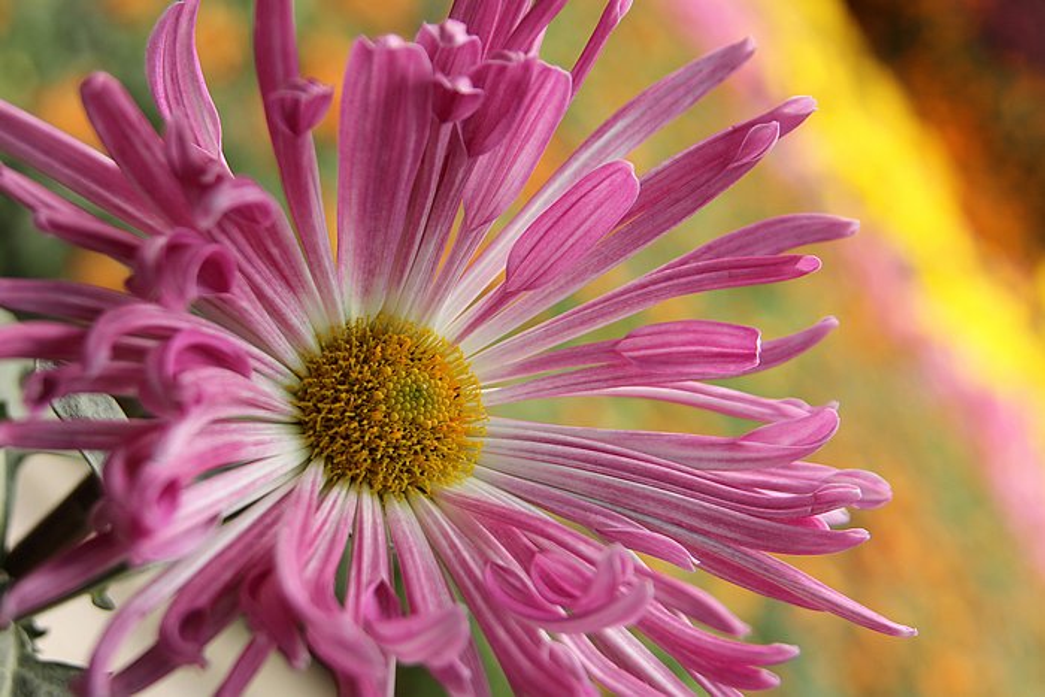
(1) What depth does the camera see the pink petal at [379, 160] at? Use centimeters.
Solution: approx. 16.2 centimeters
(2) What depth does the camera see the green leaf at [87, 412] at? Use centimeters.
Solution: approx. 15.6 centimeters
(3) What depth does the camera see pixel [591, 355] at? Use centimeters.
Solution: approx. 18.7 centimeters
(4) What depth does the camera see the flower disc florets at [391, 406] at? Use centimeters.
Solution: approx. 19.3 centimeters
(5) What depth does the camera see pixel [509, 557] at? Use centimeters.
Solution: approx. 17.1 centimeters
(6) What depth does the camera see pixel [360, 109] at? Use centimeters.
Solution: approx. 15.5 centimeters
